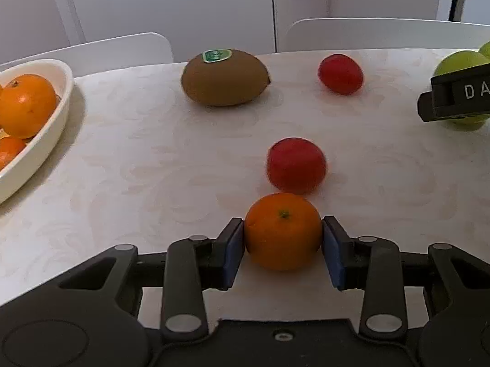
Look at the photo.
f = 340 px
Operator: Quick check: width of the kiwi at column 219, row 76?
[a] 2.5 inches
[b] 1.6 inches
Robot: b
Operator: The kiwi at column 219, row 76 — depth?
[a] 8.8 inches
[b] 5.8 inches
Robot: a
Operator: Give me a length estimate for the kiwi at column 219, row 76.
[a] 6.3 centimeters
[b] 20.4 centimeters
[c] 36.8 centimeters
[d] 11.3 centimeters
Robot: a
